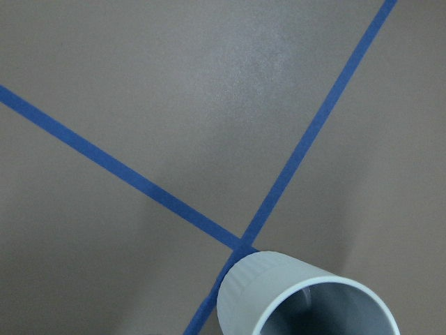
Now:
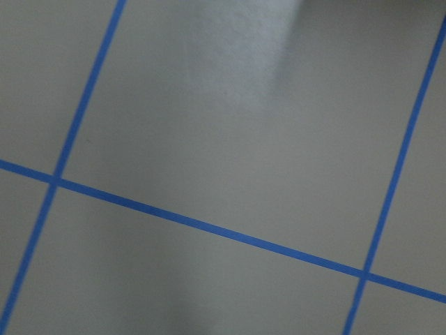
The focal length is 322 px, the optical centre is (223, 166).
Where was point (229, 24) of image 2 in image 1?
out of view
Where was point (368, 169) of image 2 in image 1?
[286, 87]
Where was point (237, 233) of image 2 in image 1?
[43, 114]
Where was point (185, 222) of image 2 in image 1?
out of view
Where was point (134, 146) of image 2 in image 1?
out of view
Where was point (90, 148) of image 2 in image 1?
out of view
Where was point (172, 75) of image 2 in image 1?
out of view
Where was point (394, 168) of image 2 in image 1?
[325, 98]
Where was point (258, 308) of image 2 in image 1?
[38, 252]
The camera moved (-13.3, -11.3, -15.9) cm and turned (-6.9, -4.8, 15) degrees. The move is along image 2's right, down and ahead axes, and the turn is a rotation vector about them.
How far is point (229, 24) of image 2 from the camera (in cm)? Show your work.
Match in image 1: out of view, so can't triangulate
Depth ≈ 39.1 cm
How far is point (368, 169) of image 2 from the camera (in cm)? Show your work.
Match in image 1: (286, 87)
Lens distortion: small
Corrected for the turn = (286, 87) rotated by (6.9, 4.8, -15) degrees = (288, 25)
Parallax in y = 25 - 169 = -144 px
Pixels from centre = 25 - 166 = -141 px
Depth = (focal length · move down - pixels from centre · move ahead) / parallax = (322 · (-11.3) - (-141) · (-15.9)) / (-144) = (-3638.6 - 2241.9) / (-144) = -5880.5 / (-144) = 40.8 cm
